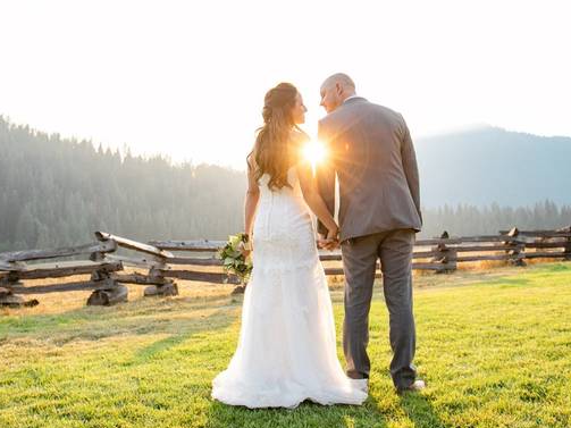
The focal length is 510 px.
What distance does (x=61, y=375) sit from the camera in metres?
5.71

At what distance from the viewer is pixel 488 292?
11.5 m

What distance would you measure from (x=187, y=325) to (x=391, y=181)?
5.87 m

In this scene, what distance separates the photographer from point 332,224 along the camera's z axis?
16.0 ft

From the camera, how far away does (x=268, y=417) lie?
406 cm

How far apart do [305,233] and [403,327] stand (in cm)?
119

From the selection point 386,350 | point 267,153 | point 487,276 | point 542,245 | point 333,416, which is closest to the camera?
point 333,416

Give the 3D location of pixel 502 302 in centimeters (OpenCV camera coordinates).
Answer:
(395, 157, 938)

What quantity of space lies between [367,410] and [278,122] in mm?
2536

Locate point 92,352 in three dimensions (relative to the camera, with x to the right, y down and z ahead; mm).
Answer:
(-2513, 1779, 7031)

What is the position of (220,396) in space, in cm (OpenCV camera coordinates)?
(-53, 151, 451)

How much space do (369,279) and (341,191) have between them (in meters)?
0.86

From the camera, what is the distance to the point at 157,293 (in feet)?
49.8

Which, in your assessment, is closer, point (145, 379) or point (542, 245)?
point (145, 379)

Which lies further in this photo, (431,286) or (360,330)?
(431,286)

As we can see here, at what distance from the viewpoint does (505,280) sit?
49.6ft

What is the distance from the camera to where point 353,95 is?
497cm

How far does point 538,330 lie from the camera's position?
648 cm

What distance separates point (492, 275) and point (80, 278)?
130 ft

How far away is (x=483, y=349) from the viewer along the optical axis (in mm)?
5706

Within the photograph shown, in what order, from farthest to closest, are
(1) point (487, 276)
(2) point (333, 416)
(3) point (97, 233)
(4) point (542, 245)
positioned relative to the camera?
(4) point (542, 245) > (1) point (487, 276) > (3) point (97, 233) > (2) point (333, 416)

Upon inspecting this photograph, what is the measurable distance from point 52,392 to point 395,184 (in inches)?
145

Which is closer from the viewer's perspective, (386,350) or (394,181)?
(394,181)
